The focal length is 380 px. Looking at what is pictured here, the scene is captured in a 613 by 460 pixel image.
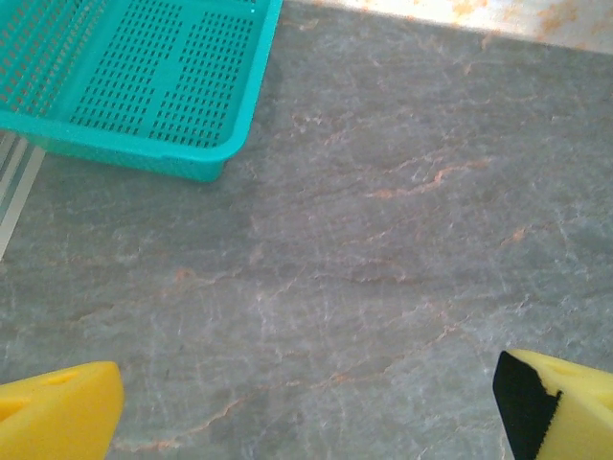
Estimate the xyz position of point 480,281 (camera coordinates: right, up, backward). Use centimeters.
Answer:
(19.5, -5.5, -40.9)

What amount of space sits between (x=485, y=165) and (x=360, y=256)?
21.3 centimetres

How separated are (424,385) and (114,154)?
1.224 feet

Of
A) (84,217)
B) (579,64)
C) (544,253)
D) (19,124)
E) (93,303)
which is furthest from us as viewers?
(579,64)

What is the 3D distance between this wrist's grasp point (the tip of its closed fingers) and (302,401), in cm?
27.4

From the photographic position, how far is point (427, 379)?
36.1cm

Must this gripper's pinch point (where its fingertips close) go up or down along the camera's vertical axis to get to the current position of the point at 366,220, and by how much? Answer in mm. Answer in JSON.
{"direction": "up", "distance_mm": 46}

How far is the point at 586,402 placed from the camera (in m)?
0.07

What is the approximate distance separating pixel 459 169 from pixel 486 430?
290 mm

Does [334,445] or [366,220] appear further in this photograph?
[366,220]

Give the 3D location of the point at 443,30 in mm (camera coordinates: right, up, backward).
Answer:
(216, 305, -568)

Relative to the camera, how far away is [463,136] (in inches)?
19.22

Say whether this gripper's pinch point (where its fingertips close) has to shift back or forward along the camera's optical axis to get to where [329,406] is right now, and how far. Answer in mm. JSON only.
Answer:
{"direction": "forward", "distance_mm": 247}

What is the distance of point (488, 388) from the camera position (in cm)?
36.4

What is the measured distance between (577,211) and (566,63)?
0.869 ft

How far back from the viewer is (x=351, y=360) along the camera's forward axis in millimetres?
359

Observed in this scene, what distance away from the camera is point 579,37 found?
0.58 m

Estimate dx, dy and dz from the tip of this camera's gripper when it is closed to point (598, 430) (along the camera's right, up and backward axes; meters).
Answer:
(0.049, 0.001, 0.031)

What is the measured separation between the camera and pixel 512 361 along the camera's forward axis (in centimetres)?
8.6

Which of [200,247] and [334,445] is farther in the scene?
[200,247]

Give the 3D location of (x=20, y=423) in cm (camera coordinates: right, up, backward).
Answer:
(-4.8, -3.2, -6.3)

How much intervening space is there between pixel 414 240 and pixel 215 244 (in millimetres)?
216

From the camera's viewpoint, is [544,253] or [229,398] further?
[544,253]

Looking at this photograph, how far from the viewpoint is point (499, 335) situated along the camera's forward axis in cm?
38.7

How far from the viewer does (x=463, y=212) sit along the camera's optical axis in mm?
442

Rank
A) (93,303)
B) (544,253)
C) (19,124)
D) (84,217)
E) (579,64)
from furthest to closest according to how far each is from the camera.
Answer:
1. (579,64)
2. (544,253)
3. (84,217)
4. (93,303)
5. (19,124)

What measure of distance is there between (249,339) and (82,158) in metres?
0.26
